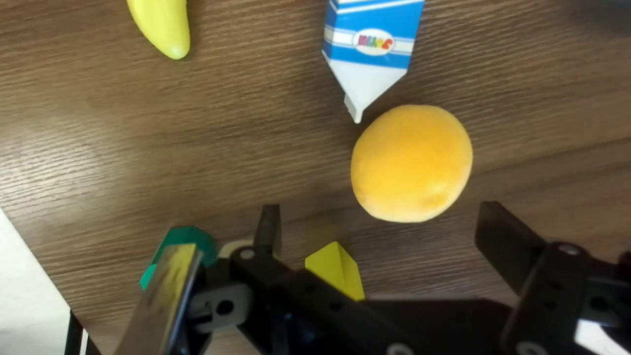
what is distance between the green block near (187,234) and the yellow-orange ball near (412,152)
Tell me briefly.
They're about 15.8 cm apart.
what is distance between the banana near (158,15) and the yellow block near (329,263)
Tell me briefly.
They're about 18.3 cm apart.
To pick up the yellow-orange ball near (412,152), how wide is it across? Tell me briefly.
It's about 6.3 cm across.
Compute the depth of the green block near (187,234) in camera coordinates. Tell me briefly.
The green block near (187,234) sits about 24.5 cm away.
